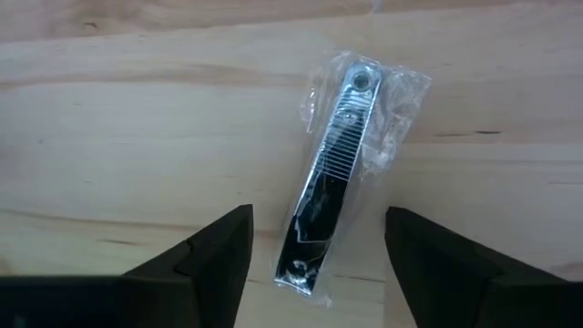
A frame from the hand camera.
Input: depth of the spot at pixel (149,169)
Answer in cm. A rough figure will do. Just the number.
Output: 12
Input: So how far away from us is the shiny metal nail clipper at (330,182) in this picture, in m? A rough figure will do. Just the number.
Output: 0.10
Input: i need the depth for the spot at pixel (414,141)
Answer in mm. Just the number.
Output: 101
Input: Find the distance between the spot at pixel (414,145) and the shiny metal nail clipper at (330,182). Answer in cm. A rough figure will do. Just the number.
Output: 3
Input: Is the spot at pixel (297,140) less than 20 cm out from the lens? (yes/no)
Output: yes
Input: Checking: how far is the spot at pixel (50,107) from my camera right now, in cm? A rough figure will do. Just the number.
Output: 13
